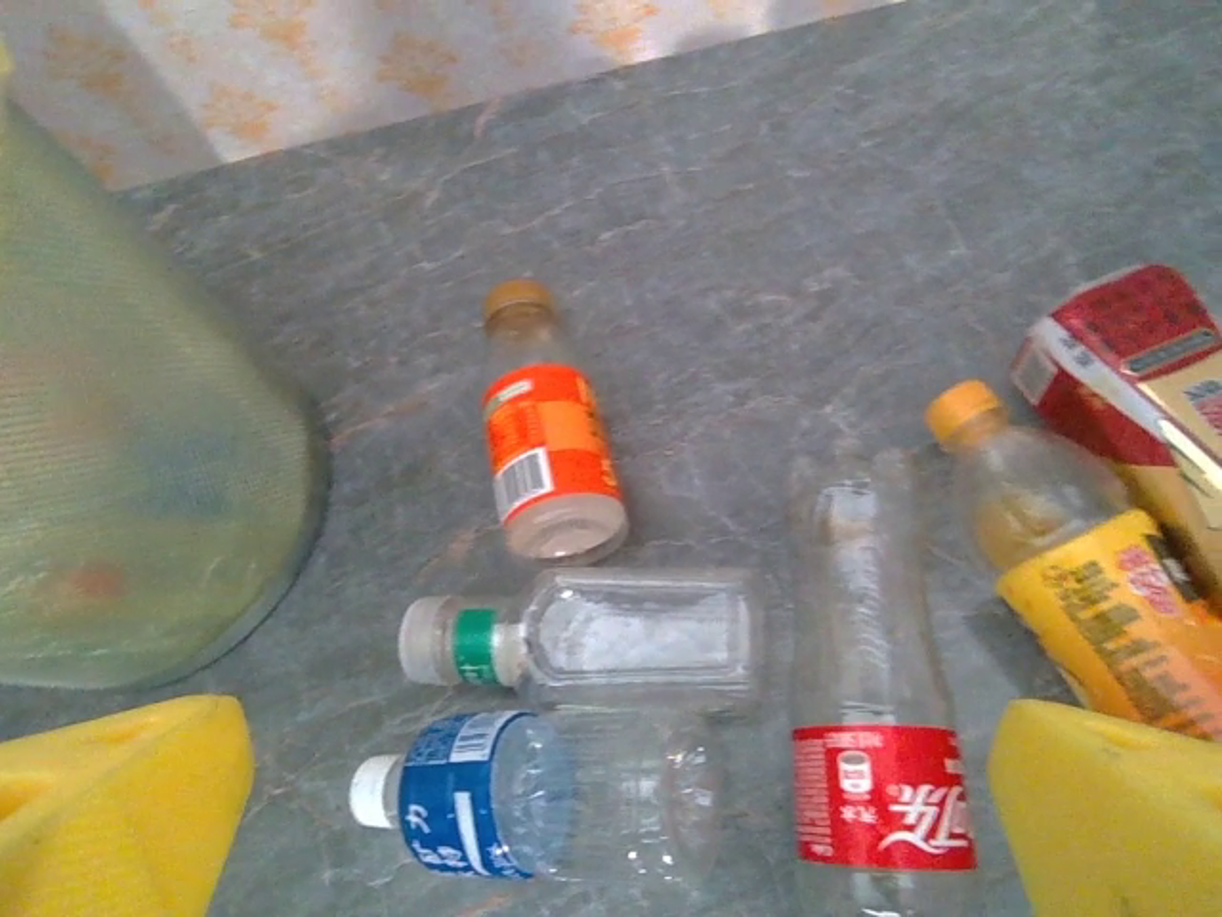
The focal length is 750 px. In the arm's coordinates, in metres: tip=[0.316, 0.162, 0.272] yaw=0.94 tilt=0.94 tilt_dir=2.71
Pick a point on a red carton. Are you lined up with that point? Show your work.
Red carton: pixel (1142, 354)
Spot straight below the gripper: (778, 791)
Gap right in the picture ≈ 0.161 m
Gap up in the picture ≈ 0.153 m
Picture right, in the arm's axes = (cos(yaw), sin(yaw)) = (cos(0.94), sin(0.94)) = (0.590, 0.808)
Picture up, in the arm's axes = (-sin(yaw), cos(yaw)) = (-0.808, 0.590)
Move = gap right · picture right + gap up · picture up = 0.161 · (0.590, 0.808) + 0.153 · (-0.808, 0.590) = (-0.029, 0.220) m
Goal = tip + move = (0.316, 0.162) + (-0.029, 0.220) = (0.287, 0.382) m
Distance to move = √((-0.029)² + 0.220²) = 0.222 m
Lined up (within 0.02 m)? 0.222 ≥ 0.02, so no
